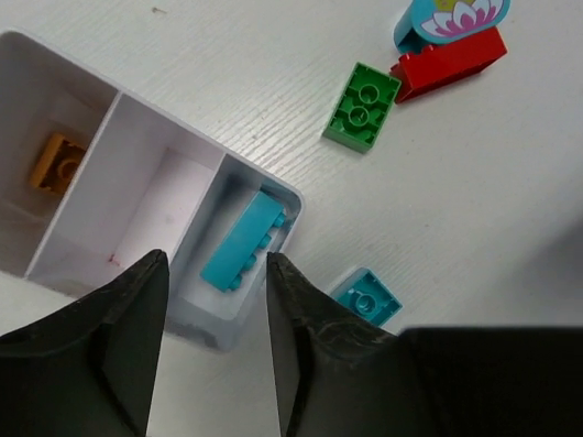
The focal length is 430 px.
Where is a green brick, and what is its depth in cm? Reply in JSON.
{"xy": [365, 101], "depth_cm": 27.7}
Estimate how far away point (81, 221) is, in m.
0.212
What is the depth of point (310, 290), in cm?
10.6
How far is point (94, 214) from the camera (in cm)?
22.4
